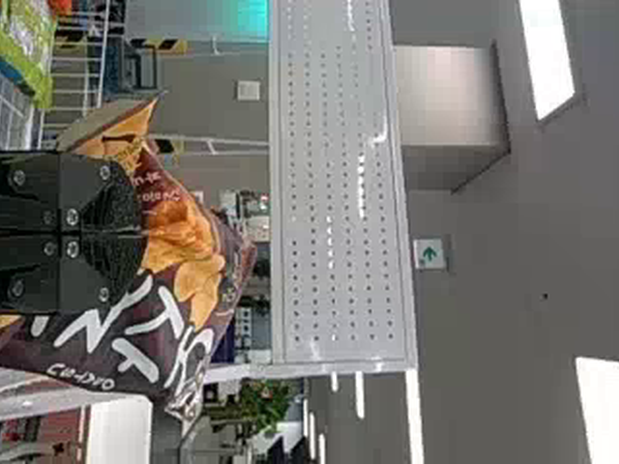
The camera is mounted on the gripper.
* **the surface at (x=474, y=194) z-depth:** 2.93 m
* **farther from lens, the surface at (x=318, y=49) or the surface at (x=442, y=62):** the surface at (x=442, y=62)
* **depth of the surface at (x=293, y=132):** 0.60 m
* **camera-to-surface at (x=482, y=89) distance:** 2.56 m
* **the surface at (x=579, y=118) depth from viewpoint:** 2.00 m
